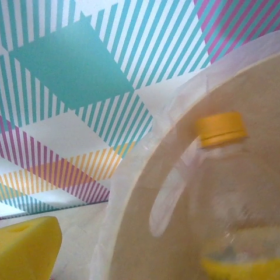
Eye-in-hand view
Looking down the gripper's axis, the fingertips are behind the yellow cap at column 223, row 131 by 6 centimetres.
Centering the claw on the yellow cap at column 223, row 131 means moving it 3 centimetres right and 2 centimetres up.
